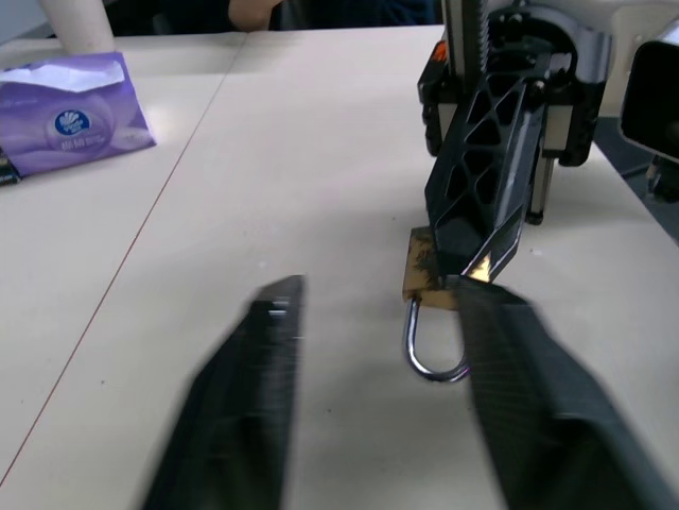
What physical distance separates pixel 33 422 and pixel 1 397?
1.07 inches

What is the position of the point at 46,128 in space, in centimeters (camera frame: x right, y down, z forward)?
(-24.1, -10.7, 33.9)

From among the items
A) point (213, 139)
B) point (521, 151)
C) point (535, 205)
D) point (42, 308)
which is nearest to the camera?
point (521, 151)

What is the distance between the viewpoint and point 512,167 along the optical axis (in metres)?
0.118

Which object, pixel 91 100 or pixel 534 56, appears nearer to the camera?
pixel 534 56

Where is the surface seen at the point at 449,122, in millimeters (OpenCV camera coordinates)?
(40, -49, 153)

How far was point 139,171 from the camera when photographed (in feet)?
1.199

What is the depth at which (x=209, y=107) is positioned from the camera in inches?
17.76

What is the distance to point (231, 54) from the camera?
1.889 ft

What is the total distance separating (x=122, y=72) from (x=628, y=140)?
0.383 metres

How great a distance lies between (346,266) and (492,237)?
16.3 cm

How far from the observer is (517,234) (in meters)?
0.122

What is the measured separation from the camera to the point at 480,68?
13.7 cm

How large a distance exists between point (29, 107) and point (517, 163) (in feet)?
1.225

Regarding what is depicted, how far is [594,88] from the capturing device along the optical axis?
0.420ft

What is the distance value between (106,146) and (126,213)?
9.3cm

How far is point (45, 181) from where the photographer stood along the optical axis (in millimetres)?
361

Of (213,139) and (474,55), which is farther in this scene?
(213,139)

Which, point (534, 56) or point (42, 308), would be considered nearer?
point (534, 56)

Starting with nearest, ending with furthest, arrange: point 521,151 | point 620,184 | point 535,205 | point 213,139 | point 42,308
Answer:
point 521,151 → point 535,205 → point 42,308 → point 620,184 → point 213,139

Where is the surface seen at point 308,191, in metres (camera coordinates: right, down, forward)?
(-0.025, -0.051, 0.329)

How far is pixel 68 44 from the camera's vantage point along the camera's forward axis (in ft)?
1.823

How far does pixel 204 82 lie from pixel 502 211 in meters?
0.487
